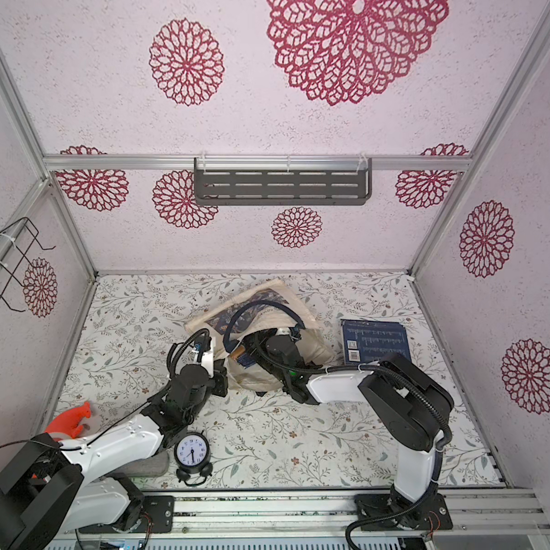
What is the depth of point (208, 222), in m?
1.127
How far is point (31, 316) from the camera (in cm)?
93.1
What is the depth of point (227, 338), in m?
0.817
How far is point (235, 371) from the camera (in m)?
0.974
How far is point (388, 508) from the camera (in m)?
0.753
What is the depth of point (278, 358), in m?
0.749
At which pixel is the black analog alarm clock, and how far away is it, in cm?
(191, 450), 81.6 cm
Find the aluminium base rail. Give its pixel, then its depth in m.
(478, 512), 0.770 m
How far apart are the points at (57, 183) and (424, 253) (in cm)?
120.7
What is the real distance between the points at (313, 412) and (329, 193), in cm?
60.3
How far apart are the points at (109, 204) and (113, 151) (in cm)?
17.8
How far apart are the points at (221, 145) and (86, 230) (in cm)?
54.4
